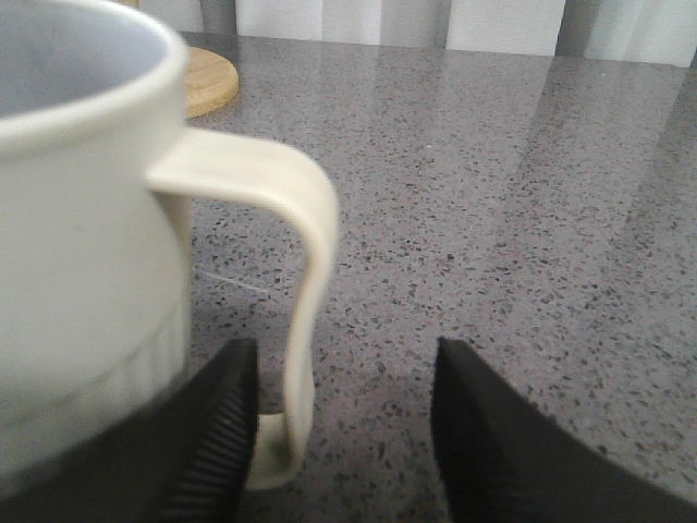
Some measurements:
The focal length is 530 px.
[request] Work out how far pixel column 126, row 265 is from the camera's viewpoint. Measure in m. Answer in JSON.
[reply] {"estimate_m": 0.081}
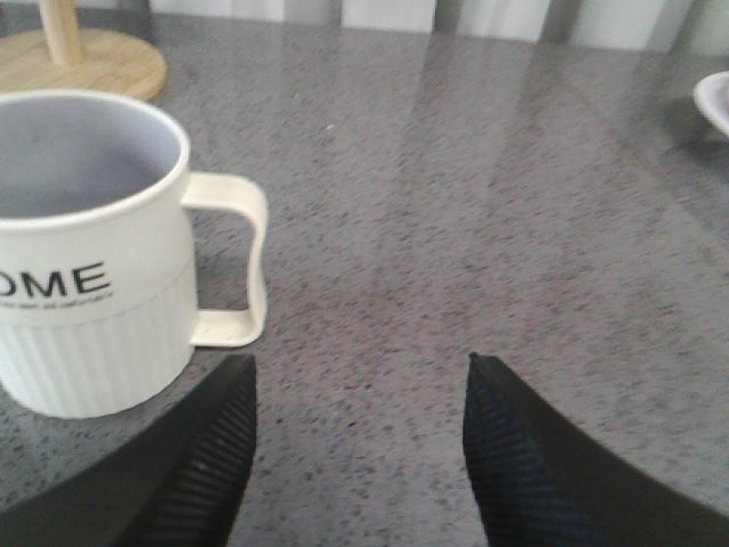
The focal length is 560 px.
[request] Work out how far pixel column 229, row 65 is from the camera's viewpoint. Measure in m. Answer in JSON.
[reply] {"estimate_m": 0.468}
